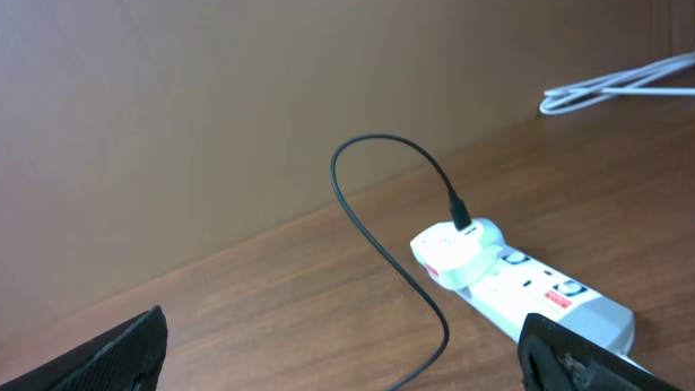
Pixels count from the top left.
Where along the depth axis is pixel 50,80, counting from the camera in inches? A rough figure will do. Just the number.
=> 22
Find the real distance, not the image one, between pixel 43,132 and pixel 50,80. I need it in inches. A rough figure will do. Just the number.
=> 3
How far away does pixel 184,337 sit from the point where this was shot in inches? A rough figure will do. Just the number.
=> 19
